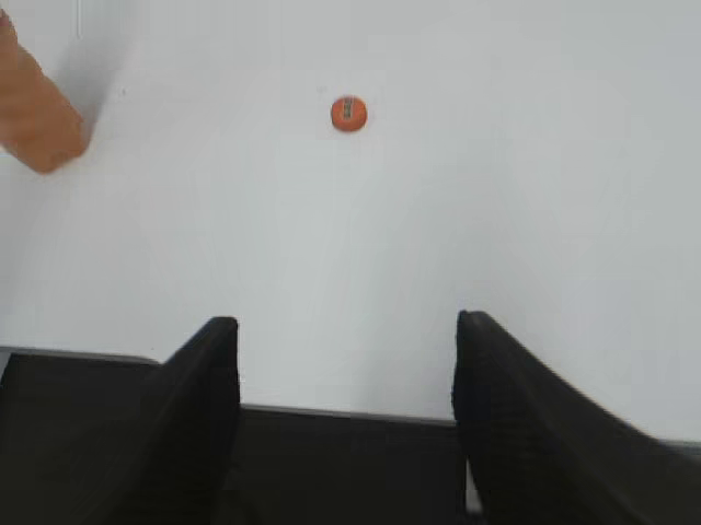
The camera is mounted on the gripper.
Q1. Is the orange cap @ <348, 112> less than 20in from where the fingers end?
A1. Yes

